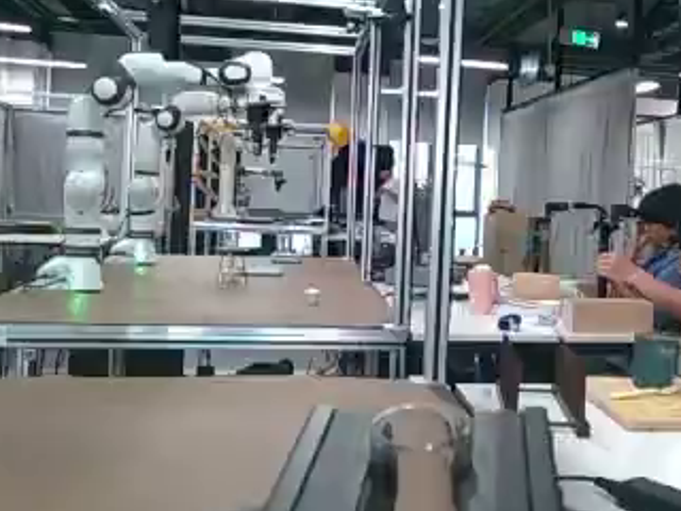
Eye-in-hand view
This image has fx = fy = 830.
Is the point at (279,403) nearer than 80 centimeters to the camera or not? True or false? False.
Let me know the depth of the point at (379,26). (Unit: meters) 3.191 meters.
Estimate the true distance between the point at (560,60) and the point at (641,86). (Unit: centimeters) 64.7 centimeters.
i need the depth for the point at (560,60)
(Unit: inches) 224.9 inches.
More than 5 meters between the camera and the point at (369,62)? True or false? False.
